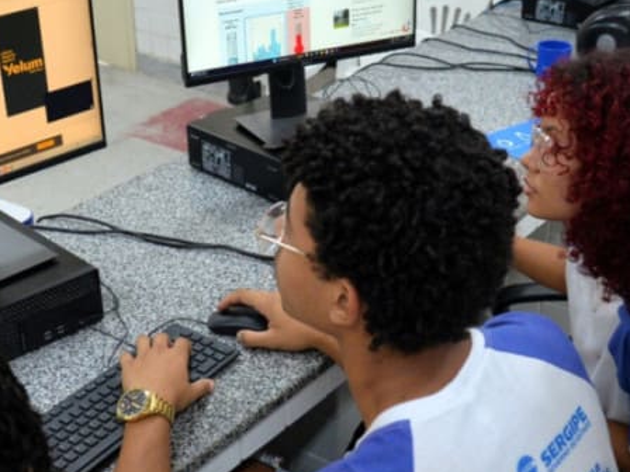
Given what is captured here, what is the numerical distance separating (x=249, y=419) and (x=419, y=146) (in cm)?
53

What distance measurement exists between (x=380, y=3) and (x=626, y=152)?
916 millimetres

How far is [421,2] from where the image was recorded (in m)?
3.59

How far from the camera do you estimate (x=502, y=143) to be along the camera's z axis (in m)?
2.20

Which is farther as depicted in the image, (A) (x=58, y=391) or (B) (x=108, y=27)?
(B) (x=108, y=27)

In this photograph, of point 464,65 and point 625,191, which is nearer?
point 625,191

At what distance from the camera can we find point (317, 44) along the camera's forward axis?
213 centimetres

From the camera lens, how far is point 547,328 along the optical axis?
1.26 metres

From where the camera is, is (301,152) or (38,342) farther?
(38,342)

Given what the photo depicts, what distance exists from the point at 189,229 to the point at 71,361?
437 mm

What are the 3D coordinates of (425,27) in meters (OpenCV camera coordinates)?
(0.37, -0.70, 3.63)

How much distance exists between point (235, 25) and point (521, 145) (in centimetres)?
63

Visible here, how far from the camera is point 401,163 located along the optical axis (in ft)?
3.58

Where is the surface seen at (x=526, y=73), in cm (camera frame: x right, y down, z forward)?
(52, -40, 263)

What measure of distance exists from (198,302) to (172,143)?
8.39 ft

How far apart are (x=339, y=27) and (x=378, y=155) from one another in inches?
43.2

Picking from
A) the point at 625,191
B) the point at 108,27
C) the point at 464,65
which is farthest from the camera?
the point at 108,27

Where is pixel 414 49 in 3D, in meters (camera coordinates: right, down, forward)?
(0.26, -0.48, 2.78)

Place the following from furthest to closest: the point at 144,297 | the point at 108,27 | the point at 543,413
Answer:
the point at 108,27 > the point at 144,297 > the point at 543,413

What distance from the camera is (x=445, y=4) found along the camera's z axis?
355cm

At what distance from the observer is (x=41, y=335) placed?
1.60 metres

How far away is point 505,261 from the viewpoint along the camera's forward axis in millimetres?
1143

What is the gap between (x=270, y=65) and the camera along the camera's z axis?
207 centimetres
